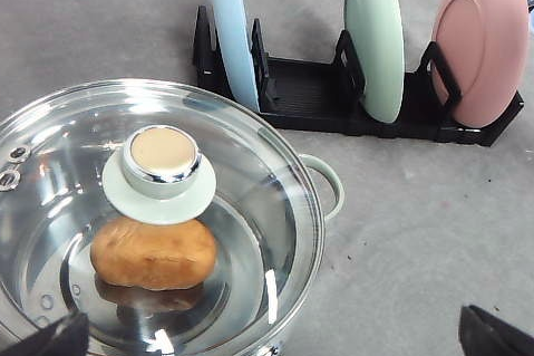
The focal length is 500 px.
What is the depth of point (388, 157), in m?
0.642
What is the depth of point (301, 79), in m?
0.679
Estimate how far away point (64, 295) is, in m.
0.407
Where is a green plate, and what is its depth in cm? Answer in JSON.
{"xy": [372, 16], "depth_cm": 50.8}
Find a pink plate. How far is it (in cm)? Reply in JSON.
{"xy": [482, 21], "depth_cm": 56.9}
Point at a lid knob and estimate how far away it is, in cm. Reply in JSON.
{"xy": [159, 179], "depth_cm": 29.8}
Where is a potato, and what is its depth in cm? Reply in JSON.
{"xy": [135, 253], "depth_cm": 37.2}
